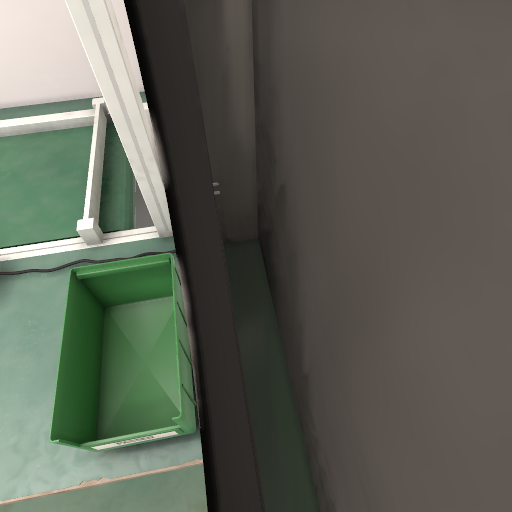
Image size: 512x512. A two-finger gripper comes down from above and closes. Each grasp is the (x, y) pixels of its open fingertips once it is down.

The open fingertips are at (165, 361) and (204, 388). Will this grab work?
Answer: Yes

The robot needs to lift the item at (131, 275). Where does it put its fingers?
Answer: [[168, 319], [191, 314]]

